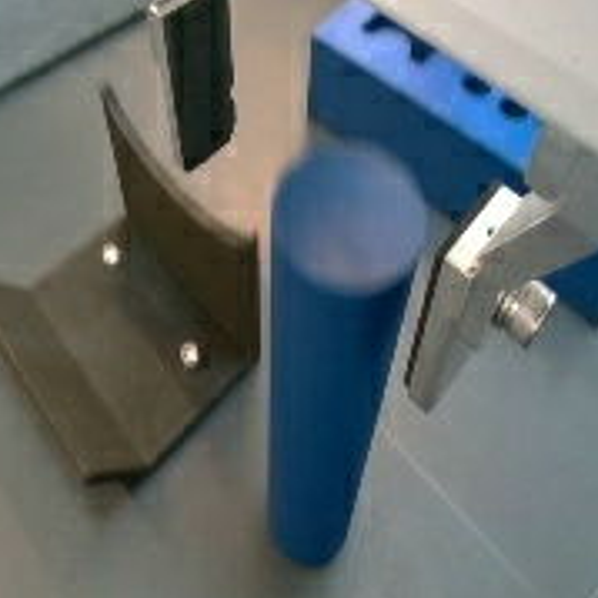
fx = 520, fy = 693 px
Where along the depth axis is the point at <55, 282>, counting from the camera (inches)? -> It's roughly 12.0 in from the lens.
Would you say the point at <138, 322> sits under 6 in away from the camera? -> no
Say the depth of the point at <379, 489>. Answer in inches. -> It's 10.2 in away.
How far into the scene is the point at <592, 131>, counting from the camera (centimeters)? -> Close to 7.3 cm.
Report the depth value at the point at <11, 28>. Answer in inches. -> It's roughly 15.8 in from the lens.
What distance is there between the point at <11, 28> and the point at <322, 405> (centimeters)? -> About 38.0 cm.
